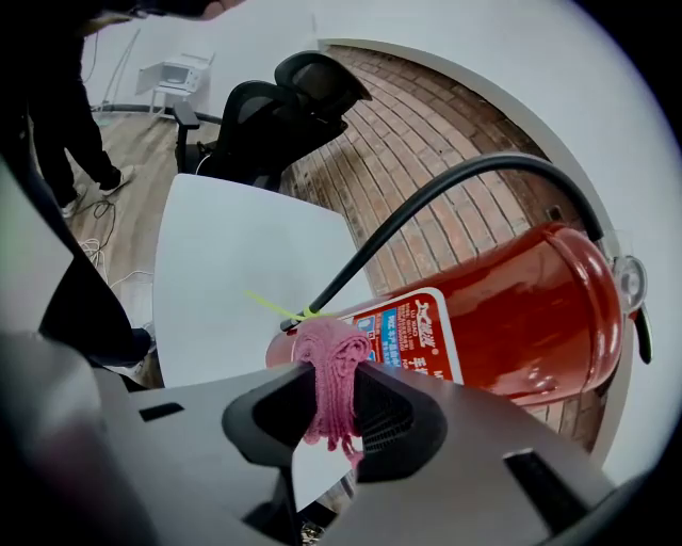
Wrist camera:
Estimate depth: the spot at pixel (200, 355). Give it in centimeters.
20.7

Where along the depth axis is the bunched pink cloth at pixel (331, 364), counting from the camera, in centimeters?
9.5

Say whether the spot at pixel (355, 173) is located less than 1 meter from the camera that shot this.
Yes.

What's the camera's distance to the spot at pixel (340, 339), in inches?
3.9

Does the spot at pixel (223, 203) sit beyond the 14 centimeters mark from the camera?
Yes.

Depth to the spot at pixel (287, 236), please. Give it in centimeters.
42.2

